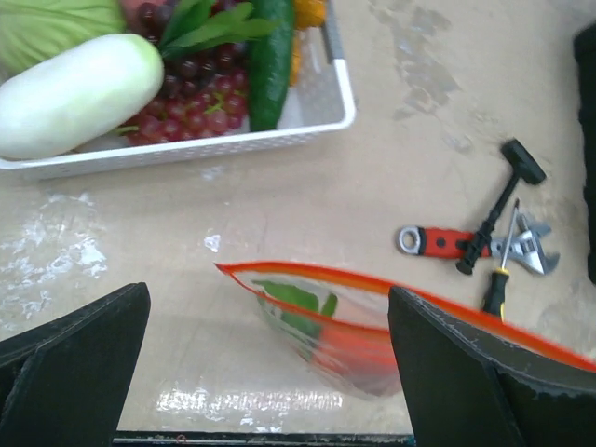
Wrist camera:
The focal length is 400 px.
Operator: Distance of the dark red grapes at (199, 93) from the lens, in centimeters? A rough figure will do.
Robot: 37 cm
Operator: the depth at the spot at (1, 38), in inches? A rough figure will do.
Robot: 11 in
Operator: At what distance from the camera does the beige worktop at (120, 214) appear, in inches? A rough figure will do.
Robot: 14 in
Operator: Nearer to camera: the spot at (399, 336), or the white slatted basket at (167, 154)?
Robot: The spot at (399, 336)
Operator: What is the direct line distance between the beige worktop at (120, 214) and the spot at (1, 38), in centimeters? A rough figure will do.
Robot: 16 cm
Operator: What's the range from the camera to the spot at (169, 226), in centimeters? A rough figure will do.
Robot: 38 cm
